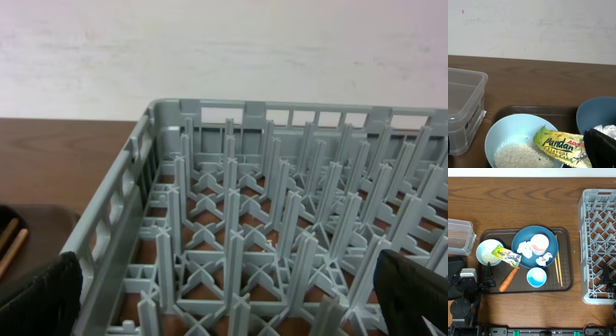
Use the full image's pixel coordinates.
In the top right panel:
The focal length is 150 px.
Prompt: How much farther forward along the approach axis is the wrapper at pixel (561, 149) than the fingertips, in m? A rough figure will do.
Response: Looks like 0.08 meters.

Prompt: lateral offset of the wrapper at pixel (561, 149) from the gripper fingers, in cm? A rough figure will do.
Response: Should be 6 centimeters to the right.

